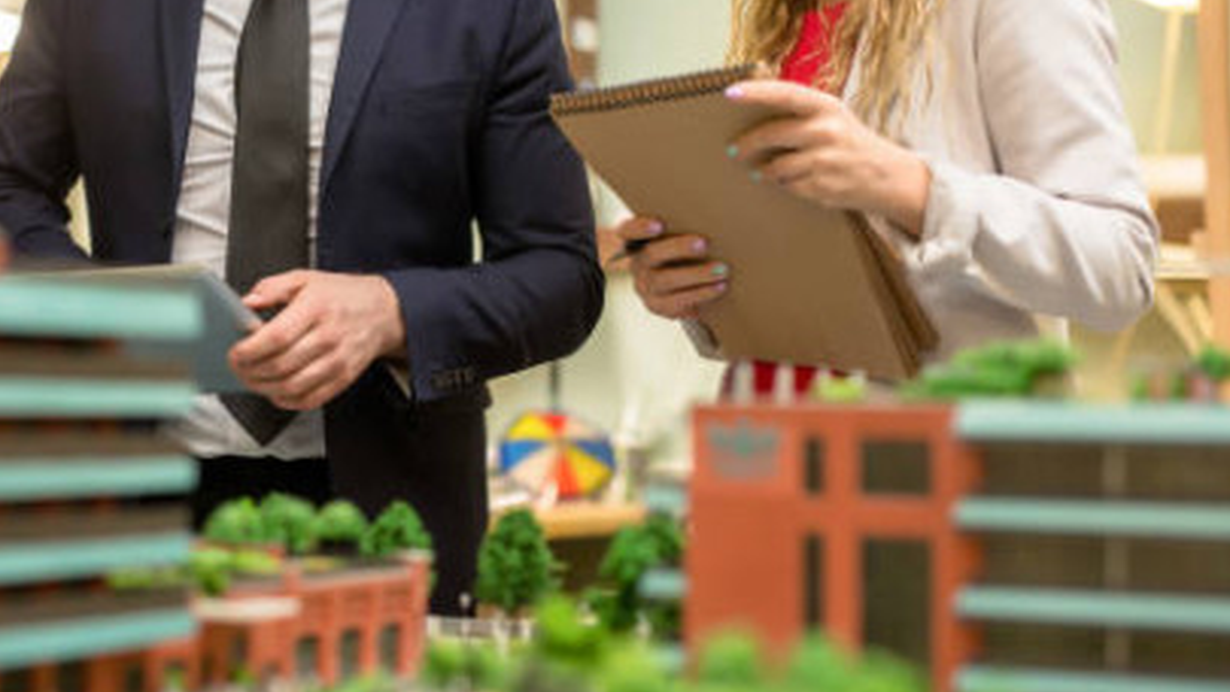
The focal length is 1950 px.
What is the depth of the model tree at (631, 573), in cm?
152.3
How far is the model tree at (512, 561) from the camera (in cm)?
172.9
